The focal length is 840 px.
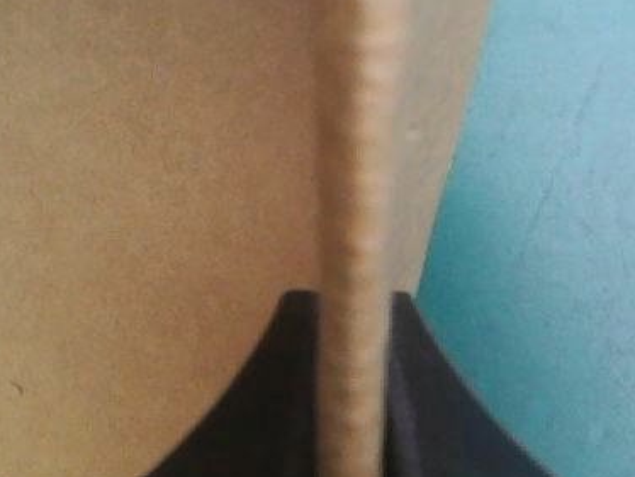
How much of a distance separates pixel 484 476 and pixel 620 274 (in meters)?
0.258

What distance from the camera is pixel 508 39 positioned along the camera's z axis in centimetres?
33.3

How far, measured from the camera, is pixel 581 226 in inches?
12.64

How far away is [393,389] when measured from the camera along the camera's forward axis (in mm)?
94

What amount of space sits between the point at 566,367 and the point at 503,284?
0.037m

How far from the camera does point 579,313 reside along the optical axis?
319 millimetres

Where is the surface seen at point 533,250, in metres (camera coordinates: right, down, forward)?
(0.083, 0.004, 0.324)

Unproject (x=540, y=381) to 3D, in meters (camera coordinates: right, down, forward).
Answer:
(0.083, 0.052, 0.319)

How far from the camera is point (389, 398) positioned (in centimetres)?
9.3

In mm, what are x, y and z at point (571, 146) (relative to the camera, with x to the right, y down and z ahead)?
(99, -36, 325)

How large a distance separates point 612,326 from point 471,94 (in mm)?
103

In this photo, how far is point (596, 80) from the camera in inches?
12.78

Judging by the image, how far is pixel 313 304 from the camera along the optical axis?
0.377 ft

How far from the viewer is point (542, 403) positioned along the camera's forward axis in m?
0.318

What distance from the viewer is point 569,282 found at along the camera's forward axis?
12.61 inches

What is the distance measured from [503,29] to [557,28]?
2.1cm

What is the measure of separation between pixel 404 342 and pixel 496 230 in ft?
0.761
